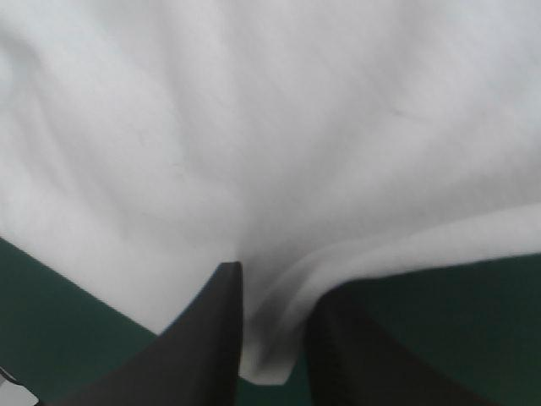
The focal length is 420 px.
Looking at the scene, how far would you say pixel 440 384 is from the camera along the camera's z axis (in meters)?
0.066

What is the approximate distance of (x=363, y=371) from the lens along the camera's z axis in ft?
0.226

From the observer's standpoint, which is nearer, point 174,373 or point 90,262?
point 174,373

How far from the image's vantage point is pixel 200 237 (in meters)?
0.128

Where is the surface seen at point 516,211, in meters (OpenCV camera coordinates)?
(0.050, 0.006, 0.086)

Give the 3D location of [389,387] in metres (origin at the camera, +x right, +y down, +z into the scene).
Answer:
(0.018, 0.031, 0.064)

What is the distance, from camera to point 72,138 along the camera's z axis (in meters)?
0.141

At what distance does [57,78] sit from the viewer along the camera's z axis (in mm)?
133

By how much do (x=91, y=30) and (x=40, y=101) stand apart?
0.120 ft

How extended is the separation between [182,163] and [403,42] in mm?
69

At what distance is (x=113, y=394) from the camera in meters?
0.060

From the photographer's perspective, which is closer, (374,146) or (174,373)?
(174,373)

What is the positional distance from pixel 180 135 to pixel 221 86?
0.83 inches

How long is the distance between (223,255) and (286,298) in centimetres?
2.4

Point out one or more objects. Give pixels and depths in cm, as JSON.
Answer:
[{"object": "T-shirt", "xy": [270, 347], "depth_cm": 12.3}]

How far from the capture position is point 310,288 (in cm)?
10.6

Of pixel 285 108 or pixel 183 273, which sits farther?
pixel 183 273

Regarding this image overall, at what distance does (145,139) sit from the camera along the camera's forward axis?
0.416 feet
